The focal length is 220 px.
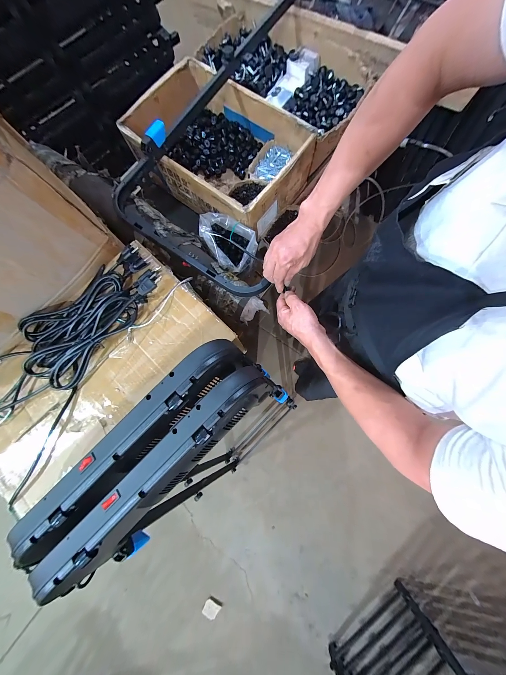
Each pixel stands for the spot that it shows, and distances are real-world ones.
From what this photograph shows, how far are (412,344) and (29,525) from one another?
1.913 feet

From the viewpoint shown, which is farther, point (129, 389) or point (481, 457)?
point (129, 389)

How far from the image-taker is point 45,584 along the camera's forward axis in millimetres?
309

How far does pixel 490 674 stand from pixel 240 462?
1535 mm

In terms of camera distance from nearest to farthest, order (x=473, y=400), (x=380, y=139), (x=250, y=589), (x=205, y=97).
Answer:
1. (x=473, y=400)
2. (x=380, y=139)
3. (x=205, y=97)
4. (x=250, y=589)

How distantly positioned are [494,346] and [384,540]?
5.267 feet

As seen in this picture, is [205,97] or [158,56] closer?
[205,97]

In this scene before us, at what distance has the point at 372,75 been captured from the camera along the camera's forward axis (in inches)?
27.95

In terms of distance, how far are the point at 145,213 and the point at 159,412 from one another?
1.784ft

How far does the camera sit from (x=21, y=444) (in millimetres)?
452

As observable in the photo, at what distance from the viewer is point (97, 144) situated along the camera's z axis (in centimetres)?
132.6

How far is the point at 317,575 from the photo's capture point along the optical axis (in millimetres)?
1169

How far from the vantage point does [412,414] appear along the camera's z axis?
1.097 feet

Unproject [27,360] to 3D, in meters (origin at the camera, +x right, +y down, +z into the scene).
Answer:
(-0.446, 0.046, 0.443)

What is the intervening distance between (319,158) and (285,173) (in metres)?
0.252

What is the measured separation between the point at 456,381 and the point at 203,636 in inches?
67.36

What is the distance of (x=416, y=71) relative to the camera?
0.273 meters

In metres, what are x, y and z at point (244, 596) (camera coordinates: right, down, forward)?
(-0.044, 1.328, 1.146)

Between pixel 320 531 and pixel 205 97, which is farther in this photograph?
pixel 320 531

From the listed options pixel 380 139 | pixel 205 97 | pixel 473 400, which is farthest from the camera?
pixel 205 97

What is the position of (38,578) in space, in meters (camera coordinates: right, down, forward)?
(-0.302, 0.339, 0.314)

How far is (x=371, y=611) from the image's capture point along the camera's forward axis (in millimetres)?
1128

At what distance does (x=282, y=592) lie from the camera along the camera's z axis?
3.880ft
